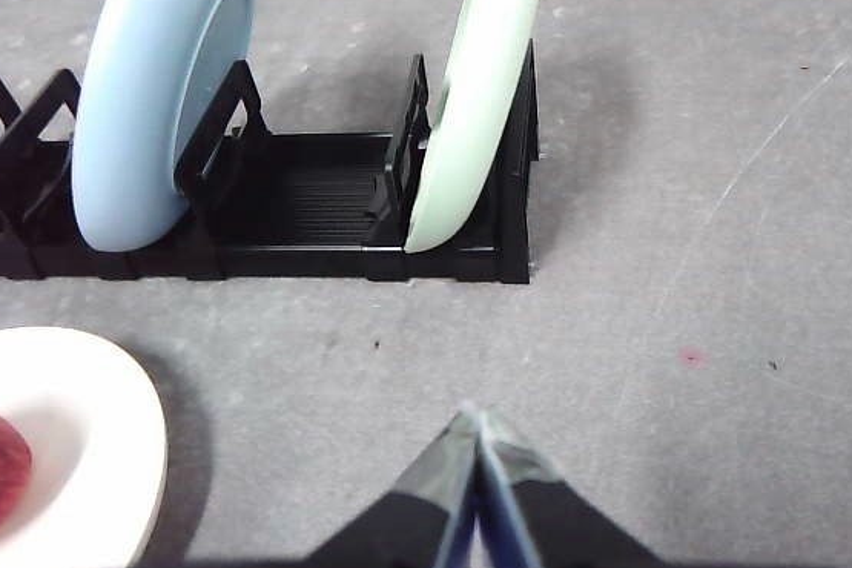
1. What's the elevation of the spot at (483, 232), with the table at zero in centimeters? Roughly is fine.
~3 cm.
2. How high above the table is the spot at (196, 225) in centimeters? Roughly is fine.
~3 cm.
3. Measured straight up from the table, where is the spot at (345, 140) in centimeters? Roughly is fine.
~2 cm.
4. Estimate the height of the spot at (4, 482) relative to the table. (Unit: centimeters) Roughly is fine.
~3 cm.
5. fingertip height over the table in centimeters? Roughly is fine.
~17 cm.
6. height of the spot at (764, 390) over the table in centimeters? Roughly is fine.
~0 cm.
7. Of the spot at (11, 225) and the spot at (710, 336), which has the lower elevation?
The spot at (710, 336).
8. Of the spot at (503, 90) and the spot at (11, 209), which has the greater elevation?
The spot at (503, 90).
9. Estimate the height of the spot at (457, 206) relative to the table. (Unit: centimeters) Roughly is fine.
~8 cm.
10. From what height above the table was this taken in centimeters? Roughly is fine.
~29 cm.
